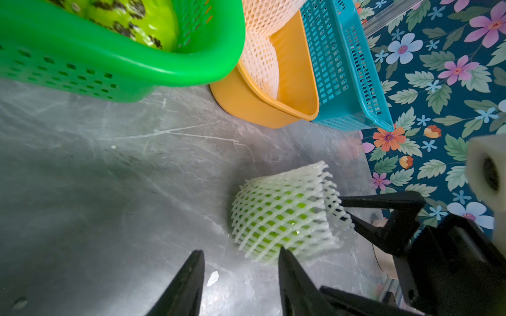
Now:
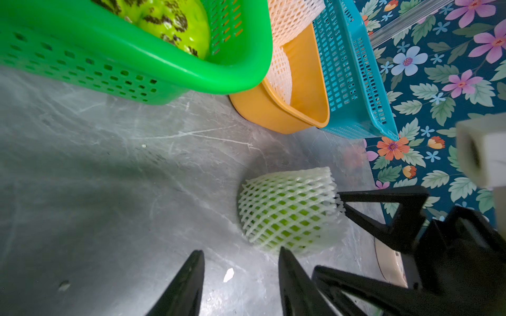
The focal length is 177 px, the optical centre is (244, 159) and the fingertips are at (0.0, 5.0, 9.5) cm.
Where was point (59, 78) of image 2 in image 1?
[5, 76]
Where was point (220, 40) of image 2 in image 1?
[191, 29]
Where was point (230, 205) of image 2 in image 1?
[214, 205]
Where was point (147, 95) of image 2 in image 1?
[109, 91]
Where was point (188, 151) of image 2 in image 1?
[165, 150]
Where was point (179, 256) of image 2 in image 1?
[157, 262]
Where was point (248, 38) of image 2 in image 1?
[218, 23]
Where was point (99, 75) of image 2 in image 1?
[45, 71]
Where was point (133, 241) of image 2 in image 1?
[102, 250]
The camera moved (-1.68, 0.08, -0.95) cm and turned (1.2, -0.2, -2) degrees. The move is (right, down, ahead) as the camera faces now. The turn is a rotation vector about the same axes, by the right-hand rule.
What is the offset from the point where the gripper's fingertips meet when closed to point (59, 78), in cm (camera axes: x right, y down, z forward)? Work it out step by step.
Match in image 1: (5, 76)
Lens distortion: small
Without the rotation = (5, 76) rotated by (-1.2, 0.2, 2) degrees = (12, 73)
Parallax in x = 12 - 59 = -47 px
Pixels from centre = 12 - 244 = -232 px
Depth = (focal length * move right - pixels from centre * move ahead) / parallax = (177 * (-1.68) - (-232) * (-0.95)) / (-47) = (-297.36 - 220.4) / (-47) = -517.76 / (-47) = 11.0 cm
Right of the camera ≈ -11.6 cm
Down from the camera ≈ -4.7 cm
Offset = (right, down, depth) - fingertips = (-11.6, -4.7, 11.0) - (0.0, 5.0, 9.5) = (-11.6, -9.7, 1.5) cm
Between the fingers? no
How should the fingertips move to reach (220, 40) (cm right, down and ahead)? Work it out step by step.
Match in image 1: (191, 29)
Lens distortion: small
Without the rotation = (191, 29) rotated by (-1.2, 0.2, 2) degrees = (197, 33)
Parallax in x = 197 - 220 = -23 px
Pixels from centre = 197 - 244 = -47 px
Depth = (focal length * move right - pixels from centre * move ahead) / parallax = (177 * (-1.68) - (-47) * (-0.95)) / (-23) = (-297.36 - 44.65) / (-23) = -342.01 / (-23) = 14.9 cm
Right of the camera ≈ -2.1 cm
Down from the camera ≈ -9.4 cm
Offset = (right, down, depth) - fingertips = (-2.1, -9.4, 14.9) - (0.0, 5.0, 9.5) = (-2.1, -14.4, 5.4) cm
Between the fingers? no
